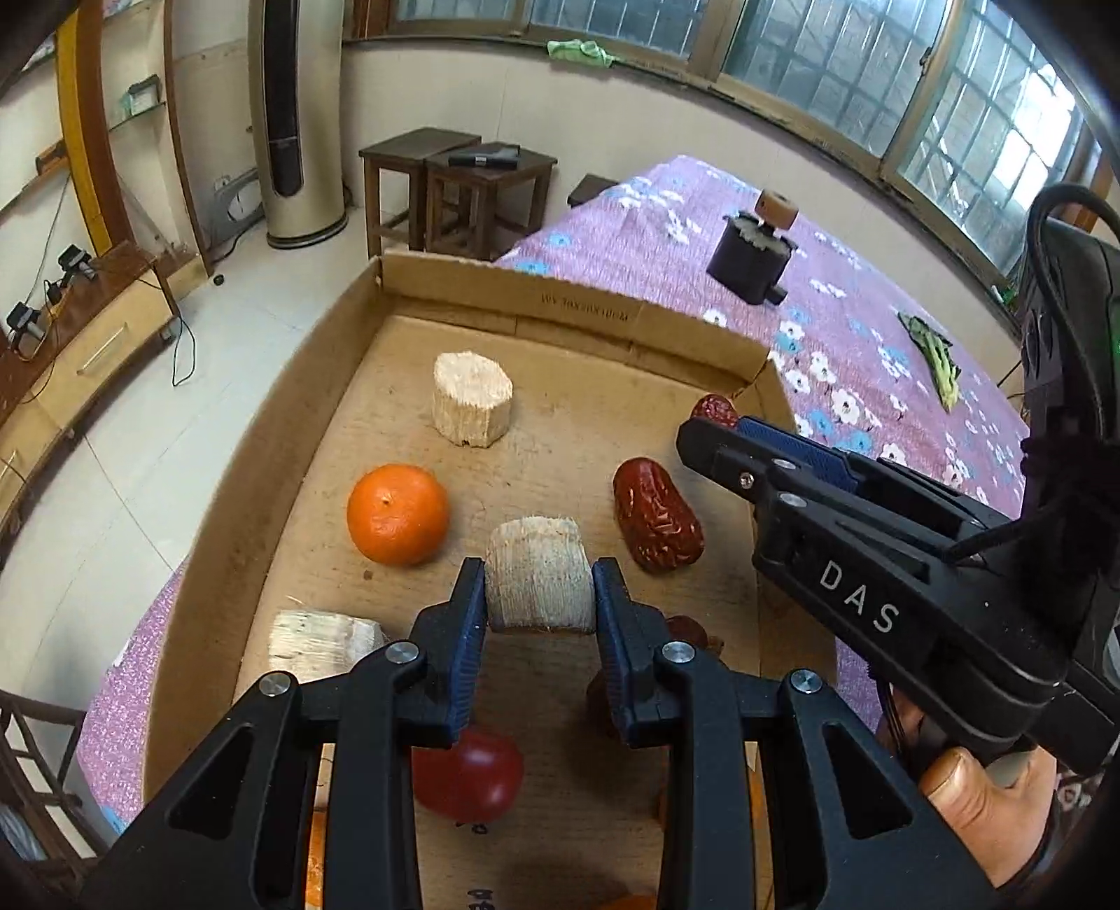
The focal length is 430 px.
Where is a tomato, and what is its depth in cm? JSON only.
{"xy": [467, 774], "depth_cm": 8.7}
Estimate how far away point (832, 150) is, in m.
0.781
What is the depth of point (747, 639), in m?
0.150
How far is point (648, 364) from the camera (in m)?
0.212
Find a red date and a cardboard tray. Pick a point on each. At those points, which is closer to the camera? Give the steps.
Red date: pixel (656, 514), depth ≈ 14.5 cm
Cardboard tray: pixel (560, 308), depth ≈ 19.4 cm
Compare the depths: 14.5 < 19.4
Closer to the camera: red date
